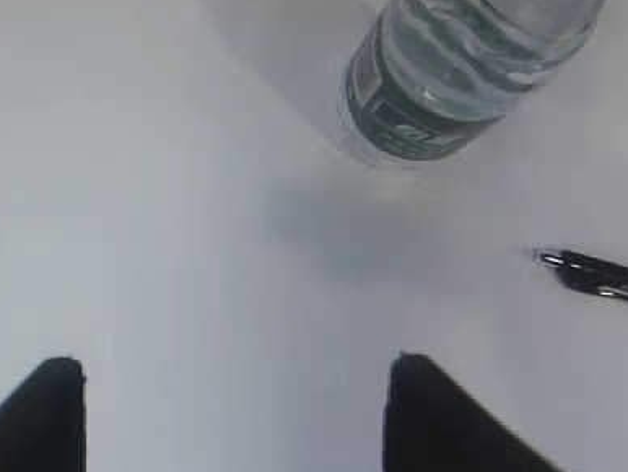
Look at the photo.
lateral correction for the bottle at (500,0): right
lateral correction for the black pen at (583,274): right
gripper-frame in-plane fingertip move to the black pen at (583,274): right 15.1 centimetres, down 7.9 centimetres
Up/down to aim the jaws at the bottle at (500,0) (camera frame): up
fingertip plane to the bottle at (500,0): 12.8 centimetres
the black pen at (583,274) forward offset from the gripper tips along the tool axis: 21.1 centimetres
